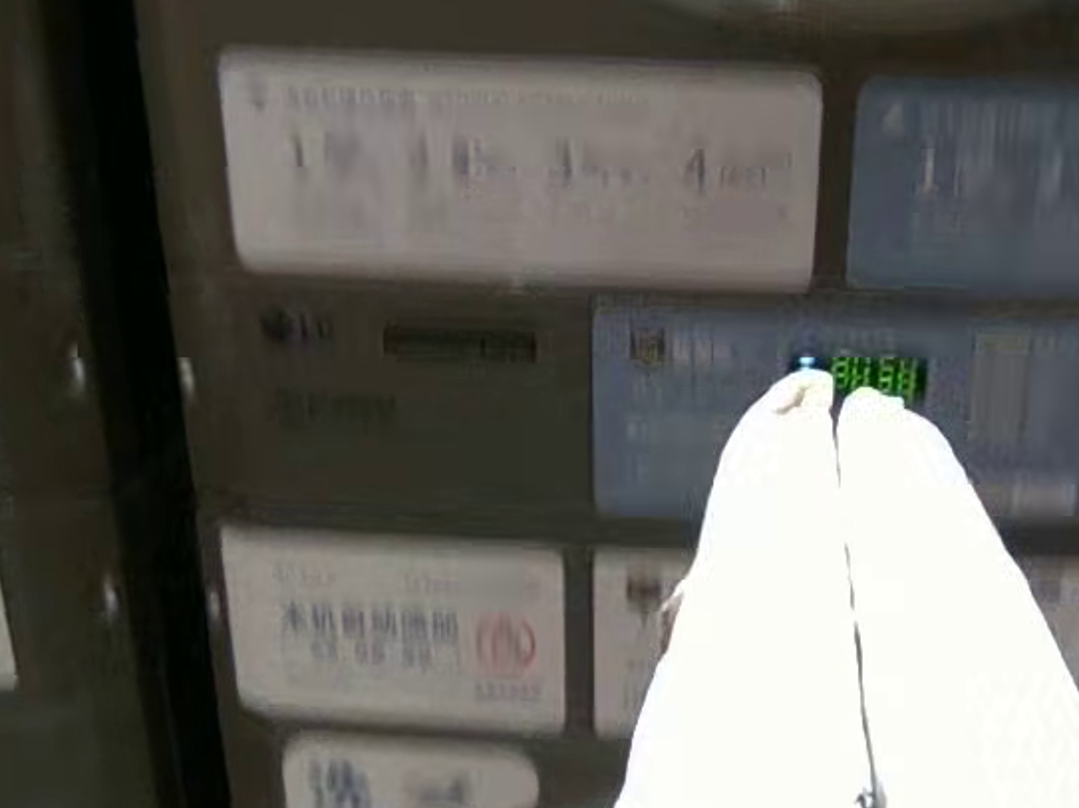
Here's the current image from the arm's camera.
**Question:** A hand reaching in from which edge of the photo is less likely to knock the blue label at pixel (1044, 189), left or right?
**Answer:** Left.

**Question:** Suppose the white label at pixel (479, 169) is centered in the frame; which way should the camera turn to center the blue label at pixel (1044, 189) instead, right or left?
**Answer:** Right.

